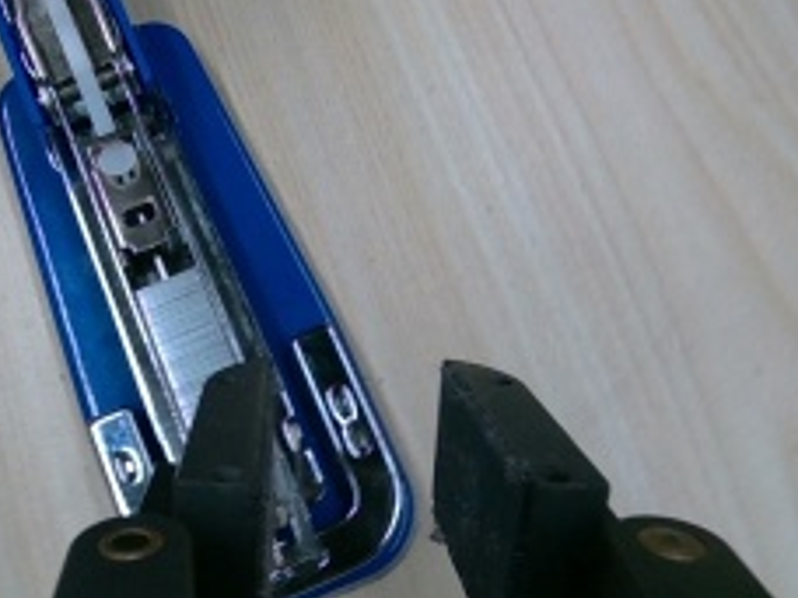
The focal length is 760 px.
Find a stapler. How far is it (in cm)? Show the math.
Location: (183, 292)
Opposite edges: (55, 317), (280, 222)
Size in the image = √((280 − 55)² + (317 − 222)²) = 244 px
Real size ≈ 5.2 cm
Depth = focal length × real size ÷ size in the image = 760 × 5.2 ÷ 244 = 16.2 cm
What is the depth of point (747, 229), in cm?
17.2
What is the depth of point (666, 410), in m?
0.164
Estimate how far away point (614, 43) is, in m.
0.183
